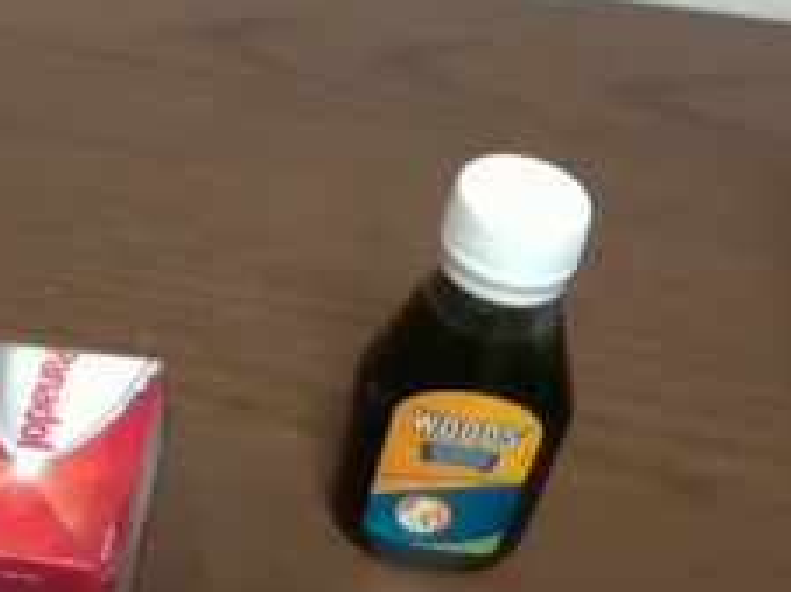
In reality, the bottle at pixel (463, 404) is 4.6 cm wide.
